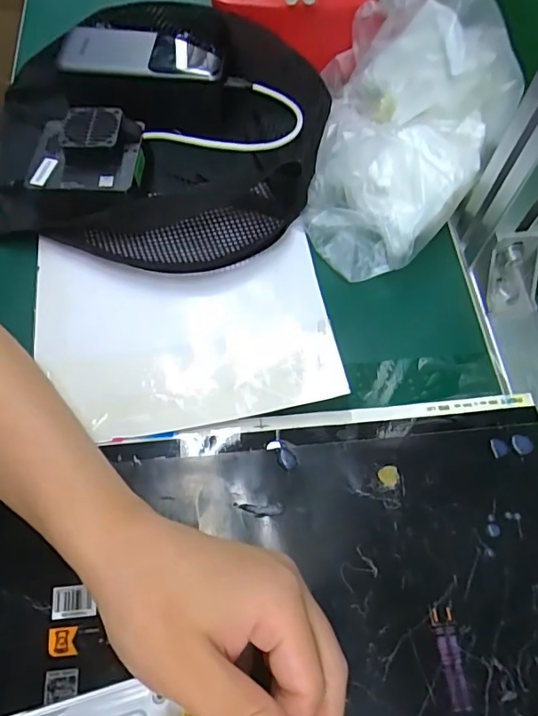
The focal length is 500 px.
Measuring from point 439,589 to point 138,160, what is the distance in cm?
34.2

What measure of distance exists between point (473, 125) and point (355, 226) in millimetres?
98

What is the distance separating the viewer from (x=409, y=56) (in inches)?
14.20

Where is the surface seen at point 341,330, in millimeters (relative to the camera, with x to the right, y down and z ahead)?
(49, -18, 343)

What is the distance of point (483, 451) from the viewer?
30.5 cm

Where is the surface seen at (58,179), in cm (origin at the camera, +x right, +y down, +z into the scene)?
(-14.8, -12.4, 35.5)

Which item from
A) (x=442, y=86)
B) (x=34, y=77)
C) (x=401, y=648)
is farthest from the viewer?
(x=34, y=77)

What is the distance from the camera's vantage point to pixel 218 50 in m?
0.421

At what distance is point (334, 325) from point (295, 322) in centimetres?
2.8

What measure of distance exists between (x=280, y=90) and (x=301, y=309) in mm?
181

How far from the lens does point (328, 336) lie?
33.6 cm

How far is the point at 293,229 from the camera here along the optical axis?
37.6cm

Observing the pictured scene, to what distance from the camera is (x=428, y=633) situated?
0.855ft

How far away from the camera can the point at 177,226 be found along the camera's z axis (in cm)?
36.9

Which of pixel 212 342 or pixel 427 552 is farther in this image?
pixel 212 342

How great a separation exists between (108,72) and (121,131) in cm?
6.3

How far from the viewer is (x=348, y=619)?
263mm

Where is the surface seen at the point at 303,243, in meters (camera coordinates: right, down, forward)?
(0.025, -0.083, 0.373)

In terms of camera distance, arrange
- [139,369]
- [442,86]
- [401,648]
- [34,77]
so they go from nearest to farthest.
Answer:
[401,648] < [139,369] < [442,86] < [34,77]

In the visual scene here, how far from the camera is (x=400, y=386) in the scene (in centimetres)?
32.9

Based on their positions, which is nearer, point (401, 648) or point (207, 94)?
point (401, 648)

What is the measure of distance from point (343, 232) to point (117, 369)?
18.5 centimetres
